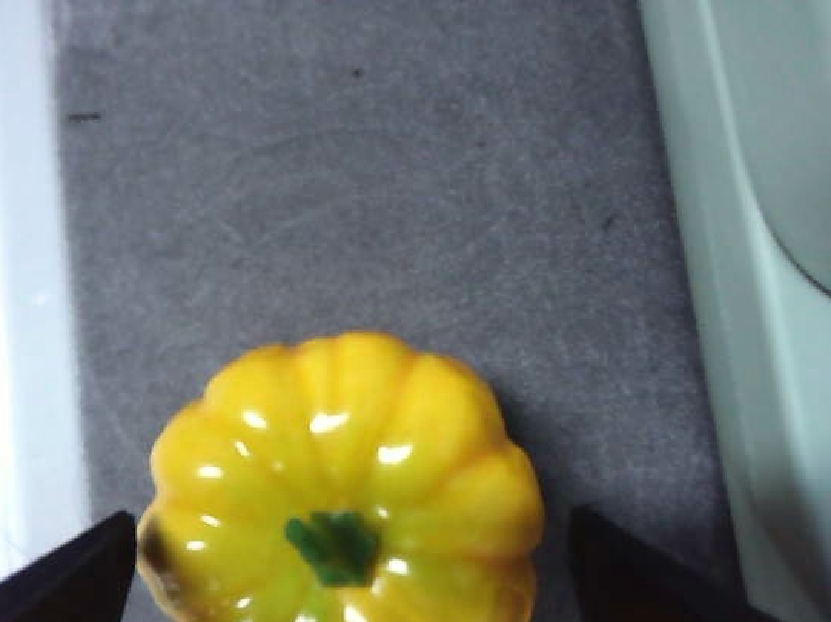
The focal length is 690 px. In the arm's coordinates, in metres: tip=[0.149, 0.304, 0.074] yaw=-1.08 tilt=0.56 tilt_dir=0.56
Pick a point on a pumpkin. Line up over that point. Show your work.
Pumpkin: at (343, 530)
Going straight down, the gripper lands at: (357, 532)
Offset right in the picture ≈ -0.003 m
Offset up in the picture ≈ 0.001 m
Picture right, in the arm's axes = (cos(yaw), sin(yaw)) = (cos(-1.08), sin(-1.08)) = (0.471, -0.882)
Picture up, in the arm's axes = (-sin(yaw), cos(yaw)) = (0.882, 0.471)
Move = offset right · picture right + offset up · picture up = -0.003 · (0.471, -0.882) + 0.001 · (0.882, 0.471) = (-0.001, 0.003) m
Target = tip + move = (0.149, 0.304) + (-0.001, 0.003) = (0.148, 0.307) m
Distance to move = √((-0.001)² + 0.003²) = 0.003 m
Lined up already (within 0.02 m)? 0.003 < 0.02, so yes
